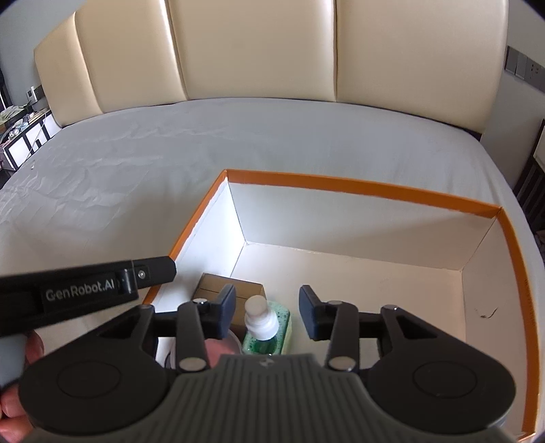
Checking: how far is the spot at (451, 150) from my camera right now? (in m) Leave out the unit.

0.441

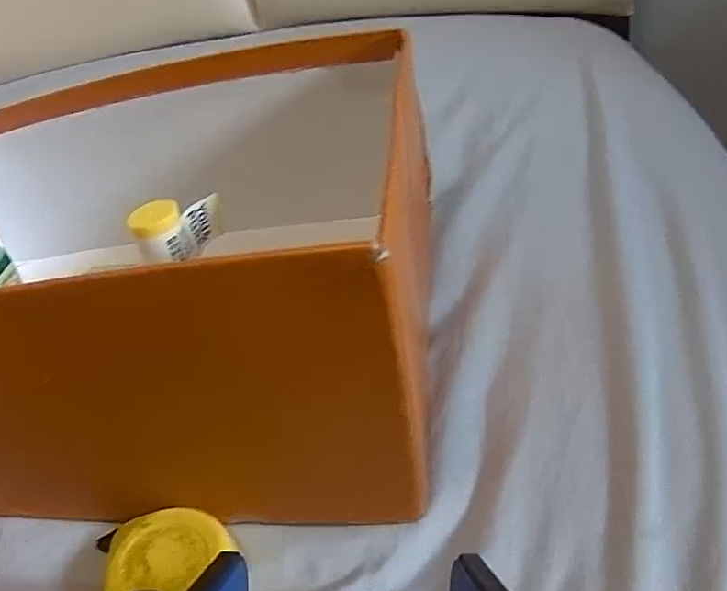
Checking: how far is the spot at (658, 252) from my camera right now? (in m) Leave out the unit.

0.319

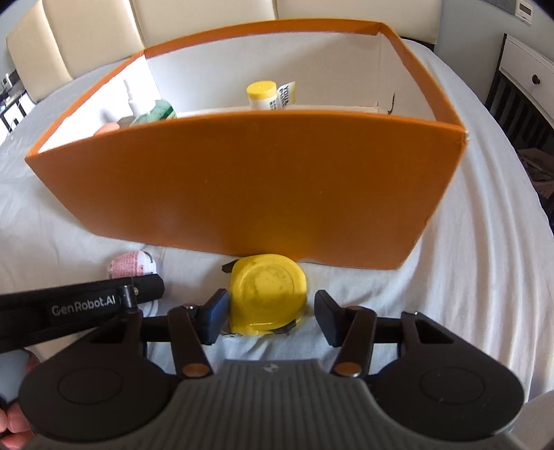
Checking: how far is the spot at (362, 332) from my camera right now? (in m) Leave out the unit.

0.074

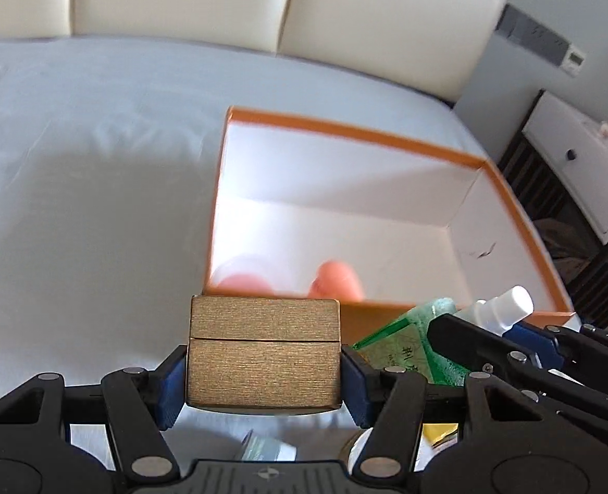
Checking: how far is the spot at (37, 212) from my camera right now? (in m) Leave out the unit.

0.340

